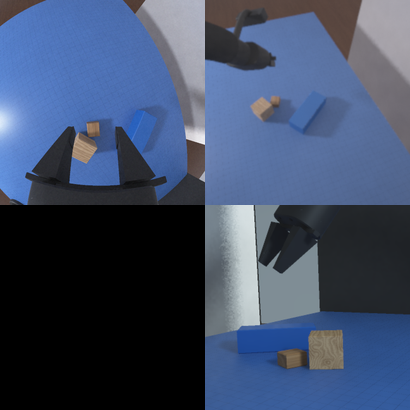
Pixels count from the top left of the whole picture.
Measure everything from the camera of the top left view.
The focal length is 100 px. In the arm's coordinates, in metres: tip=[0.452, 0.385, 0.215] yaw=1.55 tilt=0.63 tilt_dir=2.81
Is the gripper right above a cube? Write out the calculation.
Cube: at (83, 148)
Spot straight below the gripper: (87, 114)
Error right in the image ≈ -0.013 m
Error up in the image ≈ -0.064 m
Image right, in the arm's axes = (cos(yaw), sin(yaw)) = (cos(1.55), sin(1.55)) = (0.021, 1.000)
Image up, in the arm's axes = (-sin(yaw), cos(yaw)) = (-1.000, 0.021)
Move = error right * image right + error up * image up = -0.013 * (0.021, 1.000) + (-0.064) * (-1.000, 0.021) = (0.064, -0.014) m
Target = tip + move = (0.452, 0.385) + (0.064, -0.014) = (0.516, 0.371) m
Length of the move = sqrt(0.064^2 + (-0.014)^2) = 0.066 m
Lined up (within 0.02 m)? 0.066 >= 0.02, so no
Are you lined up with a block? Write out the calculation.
Block: at (93, 129)
Spot straight below the gripper: (87, 114)
Error right in the image ≈ 0.012 m
Error up in the image ≈ -0.031 m
Image right, in the arm's axes = (cos(yaw), sin(yaw)) = (cos(1.55), sin(1.55)) = (0.021, 1.000)
Image up, in the arm's axes = (-sin(yaw), cos(yaw)) = (-1.000, 0.021)
Move = error right * image right + error up * image up = 0.012 * (0.021, 1.000) + (-0.031) * (-1.000, 0.021) = (0.031, 0.011) m
Target = tip + move = (0.452, 0.385) + (0.031, 0.011) = (0.483, 0.396) m
Length of the move = sqrt(0.031^2 + 0.011^2) = 0.033 m
Lined up (within 0.02 m)? 0.033 >= 0.02, so no
